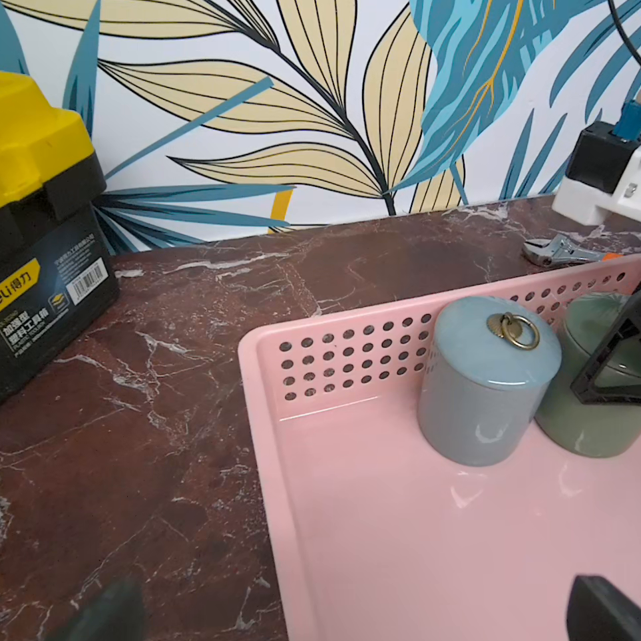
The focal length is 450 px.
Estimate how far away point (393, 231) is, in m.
0.539
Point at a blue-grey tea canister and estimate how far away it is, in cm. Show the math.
Pixel: (495, 351)
Edges: (427, 369), (542, 395)
Size in pixels = sqrt((542 - 427)^2 + (395 - 369)^2) = 118 px
Real size: about 7.1 cm
Distance from the camera = focal length * real size / size in pixels = 450 * 7.1 / 118 = 27.1 cm
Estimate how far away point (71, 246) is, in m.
0.362
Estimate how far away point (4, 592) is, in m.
0.255
